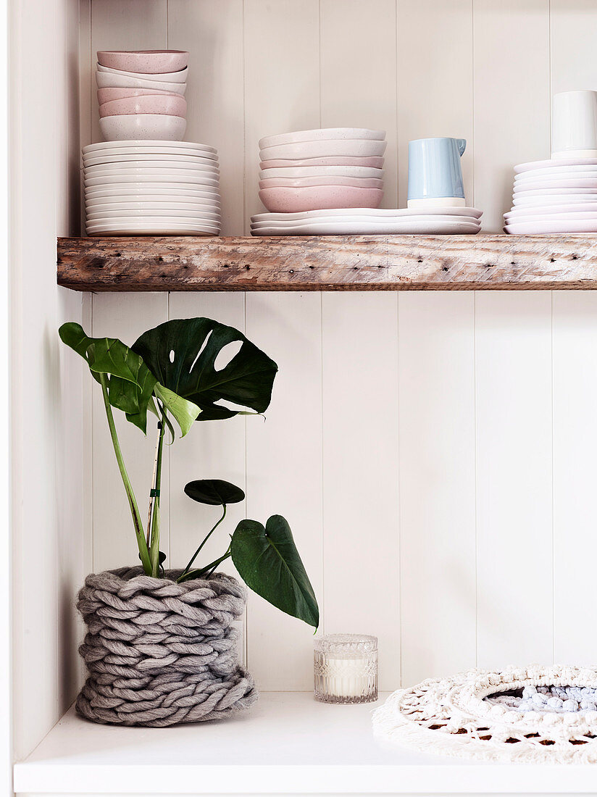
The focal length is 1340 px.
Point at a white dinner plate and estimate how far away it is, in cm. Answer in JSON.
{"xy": [369, 212], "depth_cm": 182.8}
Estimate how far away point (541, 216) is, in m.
1.82
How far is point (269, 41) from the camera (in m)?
1.98
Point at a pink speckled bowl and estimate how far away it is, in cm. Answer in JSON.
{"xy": [319, 198], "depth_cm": 184.4}
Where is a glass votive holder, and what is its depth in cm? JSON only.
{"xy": [346, 669], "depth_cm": 187.6}
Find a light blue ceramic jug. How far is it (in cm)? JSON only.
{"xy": [435, 168], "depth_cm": 183.5}
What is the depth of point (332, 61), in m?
1.98
